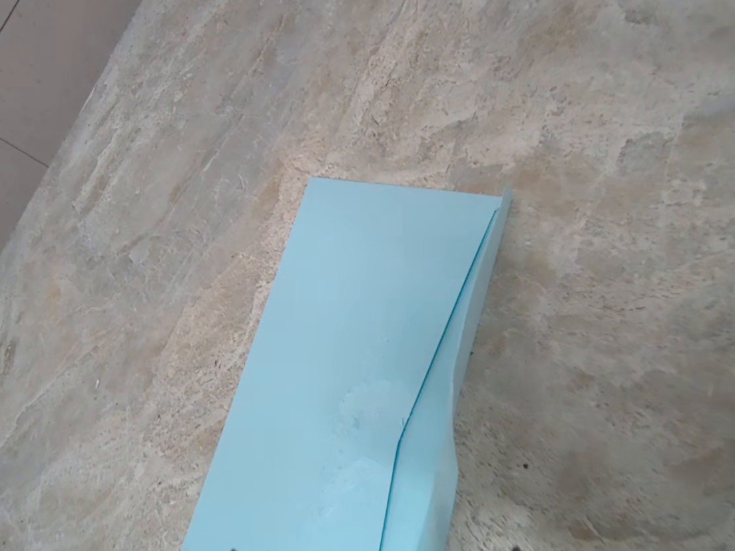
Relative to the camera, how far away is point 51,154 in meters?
0.43

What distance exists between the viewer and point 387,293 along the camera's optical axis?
0.21 meters

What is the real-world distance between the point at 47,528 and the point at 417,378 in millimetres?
231

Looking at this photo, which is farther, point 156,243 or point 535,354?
point 156,243

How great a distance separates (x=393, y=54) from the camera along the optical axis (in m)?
0.27

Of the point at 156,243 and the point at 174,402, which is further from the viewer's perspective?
the point at 156,243

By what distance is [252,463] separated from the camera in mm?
209

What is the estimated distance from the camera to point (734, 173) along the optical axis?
0.561 ft

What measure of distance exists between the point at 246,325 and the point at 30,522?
0.564 feet

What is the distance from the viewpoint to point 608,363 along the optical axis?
164 mm

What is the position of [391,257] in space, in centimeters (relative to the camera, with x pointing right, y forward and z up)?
(1.1, 21.7, 0.6)

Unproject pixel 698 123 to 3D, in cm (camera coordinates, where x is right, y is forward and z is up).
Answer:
(13.3, 18.3, 5.6)

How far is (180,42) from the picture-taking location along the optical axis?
356mm

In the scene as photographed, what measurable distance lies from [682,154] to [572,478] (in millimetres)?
128

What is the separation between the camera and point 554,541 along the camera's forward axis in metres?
0.15

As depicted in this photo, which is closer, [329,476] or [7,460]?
[329,476]

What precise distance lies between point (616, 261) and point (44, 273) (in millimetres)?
363

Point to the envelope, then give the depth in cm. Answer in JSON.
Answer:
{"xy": [343, 337], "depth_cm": 21.3}
